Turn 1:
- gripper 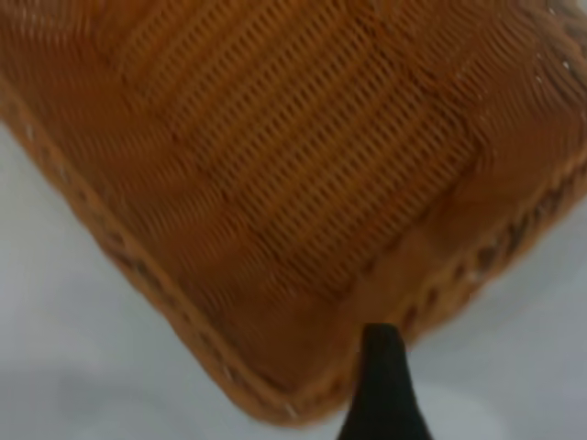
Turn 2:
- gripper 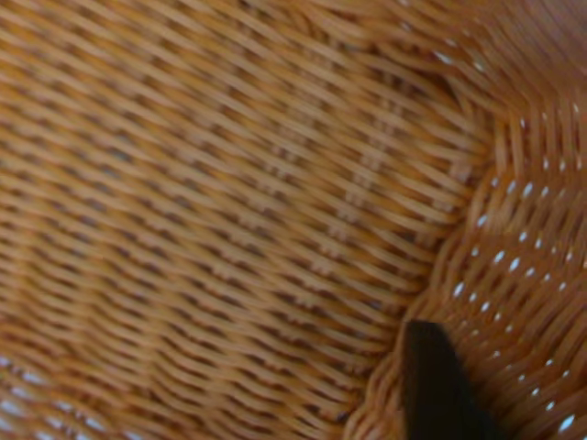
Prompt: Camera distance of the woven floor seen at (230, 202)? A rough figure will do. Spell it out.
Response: Seventeen centimetres.

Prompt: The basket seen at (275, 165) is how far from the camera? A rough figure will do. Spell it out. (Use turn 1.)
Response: Thirty-one centimetres.

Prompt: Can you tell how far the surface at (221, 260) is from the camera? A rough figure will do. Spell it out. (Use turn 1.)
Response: Twenty-eight centimetres.

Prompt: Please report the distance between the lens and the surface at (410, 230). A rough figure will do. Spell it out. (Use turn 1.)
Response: Thirty centimetres.

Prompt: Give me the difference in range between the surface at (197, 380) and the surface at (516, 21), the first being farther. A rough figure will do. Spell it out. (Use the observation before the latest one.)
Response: Nine centimetres.

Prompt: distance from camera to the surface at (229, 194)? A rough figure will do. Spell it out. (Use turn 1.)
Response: Thirty-two centimetres.

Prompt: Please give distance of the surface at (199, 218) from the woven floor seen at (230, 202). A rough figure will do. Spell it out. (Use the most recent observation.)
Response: One centimetre.

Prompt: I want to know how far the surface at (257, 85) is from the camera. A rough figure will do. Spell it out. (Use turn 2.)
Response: Sixteen centimetres.

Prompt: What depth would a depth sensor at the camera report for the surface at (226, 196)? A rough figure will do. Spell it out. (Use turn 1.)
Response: Thirty-two centimetres.

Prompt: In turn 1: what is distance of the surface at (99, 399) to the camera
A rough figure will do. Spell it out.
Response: Thirty-four centimetres.

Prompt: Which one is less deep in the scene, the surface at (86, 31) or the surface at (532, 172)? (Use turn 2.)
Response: The surface at (532, 172).

